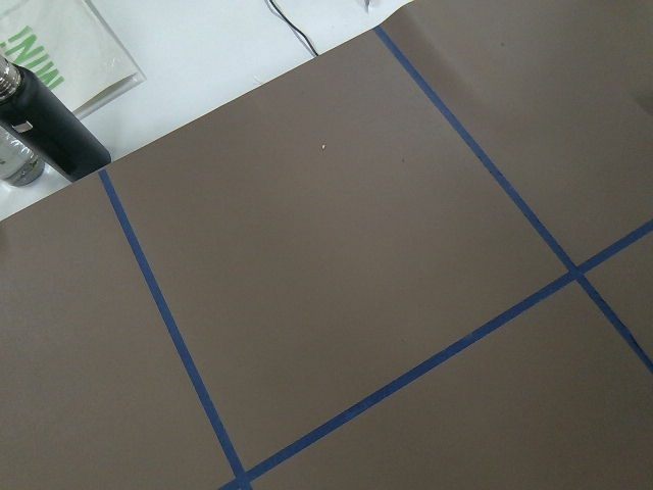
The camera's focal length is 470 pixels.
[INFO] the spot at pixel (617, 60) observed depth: 58.7 cm
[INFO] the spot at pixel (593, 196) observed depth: 53.0 cm
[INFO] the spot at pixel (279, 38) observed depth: 76.7 cm
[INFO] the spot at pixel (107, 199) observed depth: 57.2 cm
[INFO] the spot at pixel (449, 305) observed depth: 50.0 cm
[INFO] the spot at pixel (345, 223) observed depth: 54.1 cm
